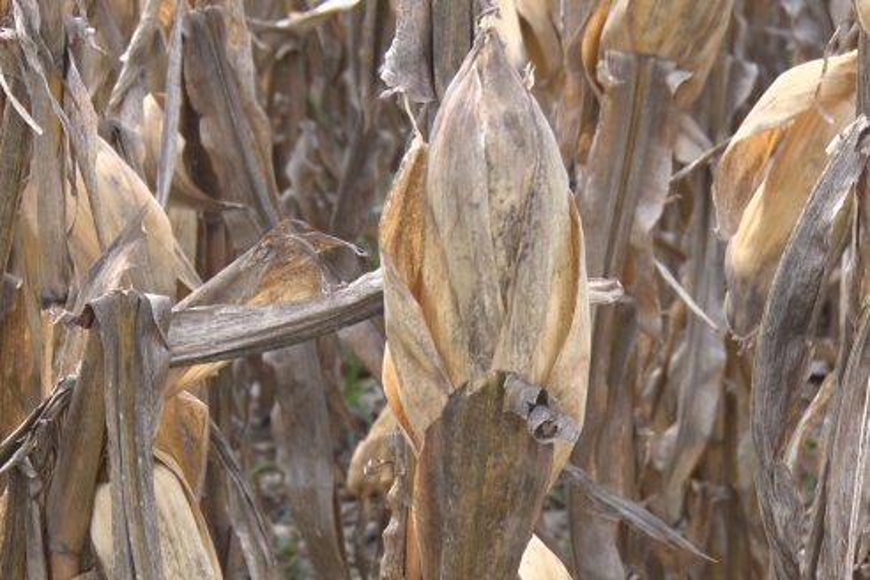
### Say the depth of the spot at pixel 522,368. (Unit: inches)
It's roughly 42.1 in from the lens.

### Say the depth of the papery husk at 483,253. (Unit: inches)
It's roughly 41.5 in from the lens.

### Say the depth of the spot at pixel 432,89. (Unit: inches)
It's roughly 47.9 in from the lens.

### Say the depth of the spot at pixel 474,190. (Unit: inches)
It's roughly 41.2 in from the lens.

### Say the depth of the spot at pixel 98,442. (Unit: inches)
It's roughly 46.9 in from the lens.

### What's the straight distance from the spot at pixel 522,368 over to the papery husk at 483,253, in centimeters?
Around 5.5 cm, point to point.

